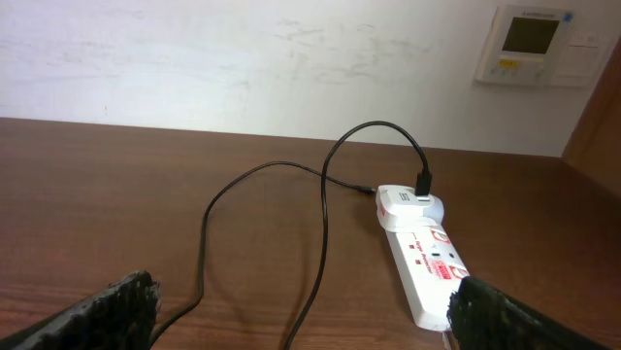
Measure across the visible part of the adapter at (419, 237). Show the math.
Real size ~ 14.4 cm
Edges: (401, 185), (446, 312)
Apparent size = sqrt((446 - 401)**2 + (312 - 185)**2) = 135 px
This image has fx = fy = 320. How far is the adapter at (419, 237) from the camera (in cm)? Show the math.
Depth = focal length * real size / apparent size = 320 * 14.4 / 135 = 34.1 cm
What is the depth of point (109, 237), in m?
0.34
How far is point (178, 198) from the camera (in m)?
0.42
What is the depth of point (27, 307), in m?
0.27
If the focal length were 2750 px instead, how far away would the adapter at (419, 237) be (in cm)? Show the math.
Depth = focal length * real size / apparent size = 2750 * 14.4 / 135 = 293.3 cm
